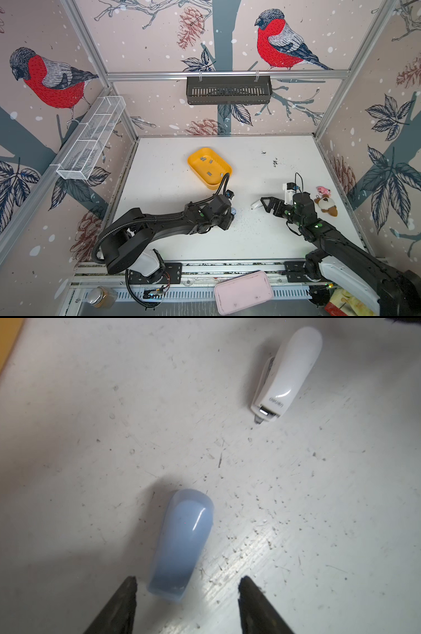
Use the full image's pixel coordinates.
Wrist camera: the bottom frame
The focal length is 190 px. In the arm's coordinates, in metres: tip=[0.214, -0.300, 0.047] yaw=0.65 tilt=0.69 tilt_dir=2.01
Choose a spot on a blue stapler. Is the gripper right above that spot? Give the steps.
Blue stapler: pixel (181, 544)
Spot straight below the gripper: (182, 581)
Error right in the picture ~ -0.002 m
Error up in the picture ~ 0.019 m
Picture right, in the arm's axes = (cos(yaw), sin(yaw)) = (cos(0.65), sin(0.65)) = (0.796, 0.605)
Picture up, in the arm's axes = (-sin(yaw), cos(yaw)) = (-0.605, 0.796)
Move = error right * picture right + error up * picture up = -0.002 * (0.796, 0.605) + 0.019 * (-0.605, 0.796) = (-0.013, 0.014) m
Target = tip + move = (0.214, -0.300) + (-0.013, 0.014) = (0.201, -0.286) m
Distance to move = sqrt((-0.013)**2 + 0.014**2) = 0.019 m
Lined up (within 0.02 m)? 0.019 < 0.02, so yes
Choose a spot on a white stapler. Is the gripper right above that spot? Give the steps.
White stapler: pixel (286, 371)
Spot straight below the gripper: (182, 581)
Error right in the picture ~ 0.073 m
Error up in the picture ~ 0.128 m
Picture right, in the arm's axes = (cos(yaw), sin(yaw)) = (cos(0.65), sin(0.65)) = (0.796, 0.605)
Picture up, in the arm's axes = (-sin(yaw), cos(yaw)) = (-0.605, 0.796)
Move = error right * picture right + error up * picture up = 0.073 * (0.796, 0.605) + 0.128 * (-0.605, 0.796) = (-0.019, 0.146) m
Target = tip + move = (0.214, -0.300) + (-0.019, 0.146) = (0.195, -0.154) m
Distance to move = sqrt((-0.019)**2 + 0.146**2) = 0.147 m
Lined up (within 0.02 m)? 0.147 >= 0.02, so no
